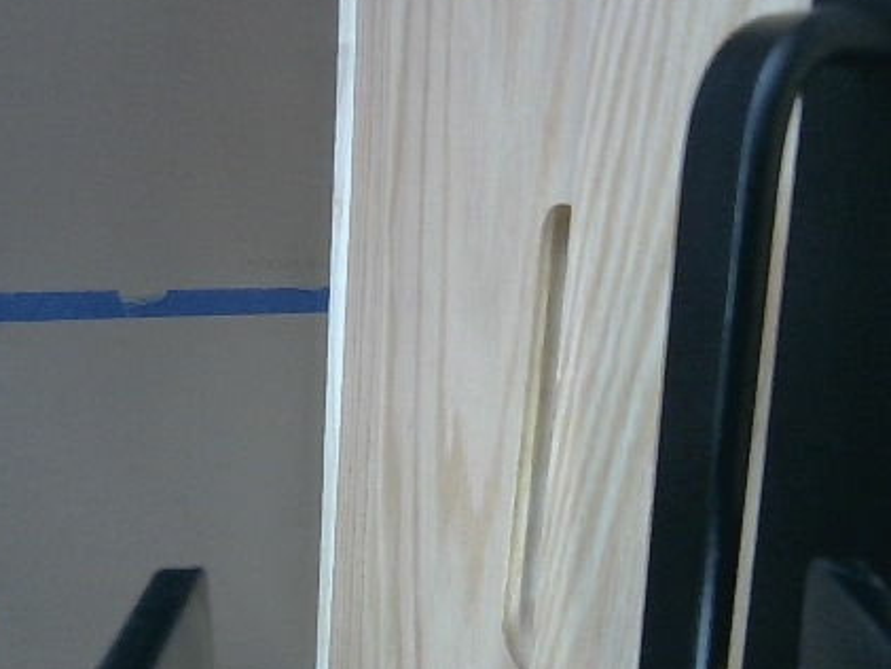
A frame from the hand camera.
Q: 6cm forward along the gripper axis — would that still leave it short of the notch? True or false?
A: True.
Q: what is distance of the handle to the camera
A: 13.8cm.
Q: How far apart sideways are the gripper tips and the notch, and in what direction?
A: 1.3cm right.
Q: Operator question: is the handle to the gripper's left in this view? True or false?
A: False.
